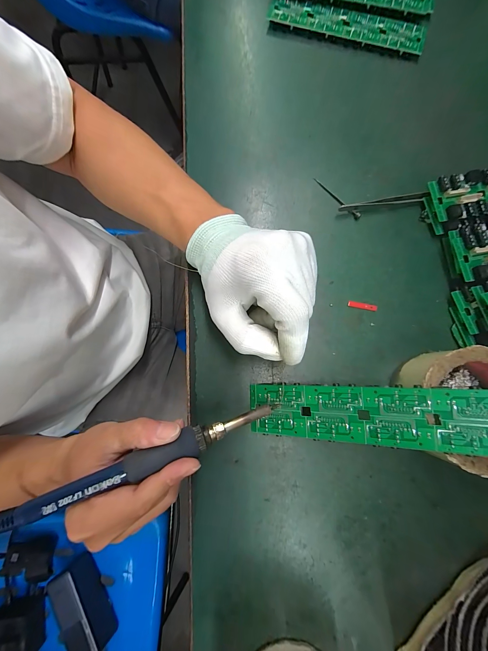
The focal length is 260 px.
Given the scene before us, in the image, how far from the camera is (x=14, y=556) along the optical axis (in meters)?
0.442

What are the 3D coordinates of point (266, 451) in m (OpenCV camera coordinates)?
(0.019, 0.111, 0.231)

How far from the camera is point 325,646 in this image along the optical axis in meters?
0.201

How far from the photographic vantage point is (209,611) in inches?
8.19

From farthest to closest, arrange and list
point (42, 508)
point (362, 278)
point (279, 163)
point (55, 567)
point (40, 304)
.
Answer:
point (55, 567) → point (279, 163) → point (362, 278) → point (40, 304) → point (42, 508)

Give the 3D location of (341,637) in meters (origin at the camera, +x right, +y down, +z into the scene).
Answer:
(0.076, 0.241, 0.202)

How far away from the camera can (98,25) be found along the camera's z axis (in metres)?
0.704

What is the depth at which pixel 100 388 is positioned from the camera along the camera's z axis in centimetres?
35.6

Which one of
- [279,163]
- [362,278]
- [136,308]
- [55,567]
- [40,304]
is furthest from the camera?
[55,567]

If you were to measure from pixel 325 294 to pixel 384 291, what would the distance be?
2.24 inches

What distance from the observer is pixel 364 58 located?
0.307 meters

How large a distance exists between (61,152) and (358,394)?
33.7 centimetres

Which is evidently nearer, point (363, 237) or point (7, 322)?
point (7, 322)

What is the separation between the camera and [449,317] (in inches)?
9.80

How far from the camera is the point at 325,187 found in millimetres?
275

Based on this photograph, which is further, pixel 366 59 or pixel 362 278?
pixel 366 59

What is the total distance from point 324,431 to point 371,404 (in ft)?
0.138

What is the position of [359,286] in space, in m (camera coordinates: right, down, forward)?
(0.113, -0.038, 0.255)

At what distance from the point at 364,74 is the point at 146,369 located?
478 mm

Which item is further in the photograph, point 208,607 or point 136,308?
point 136,308

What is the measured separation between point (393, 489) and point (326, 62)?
45.9 cm

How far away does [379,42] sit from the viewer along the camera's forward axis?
303mm

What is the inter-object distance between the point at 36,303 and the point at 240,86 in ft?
1.043
